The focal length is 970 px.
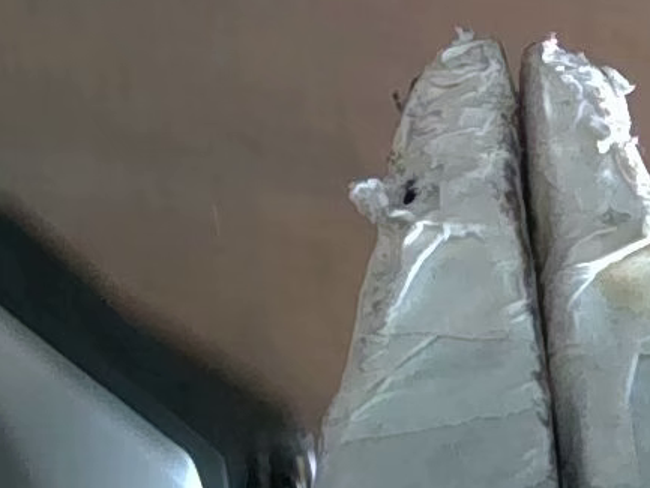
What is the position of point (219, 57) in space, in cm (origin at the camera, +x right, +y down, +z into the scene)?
(-6.6, -11.7, 60.9)

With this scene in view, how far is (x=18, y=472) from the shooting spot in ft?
1.38

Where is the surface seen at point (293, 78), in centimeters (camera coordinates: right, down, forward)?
(-2.0, -10.3, 60.5)

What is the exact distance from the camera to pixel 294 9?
1.952ft

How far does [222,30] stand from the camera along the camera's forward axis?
0.60 m

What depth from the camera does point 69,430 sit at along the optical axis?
1.363 ft

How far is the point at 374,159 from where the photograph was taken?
61.0 cm

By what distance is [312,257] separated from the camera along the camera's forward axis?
63.3 cm

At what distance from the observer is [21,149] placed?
64.1cm

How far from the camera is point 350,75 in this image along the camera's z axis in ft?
1.96

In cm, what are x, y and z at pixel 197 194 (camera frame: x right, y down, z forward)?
(-8.1, -3.3, 63.1)

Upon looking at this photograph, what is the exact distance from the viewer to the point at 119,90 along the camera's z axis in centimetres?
62.3
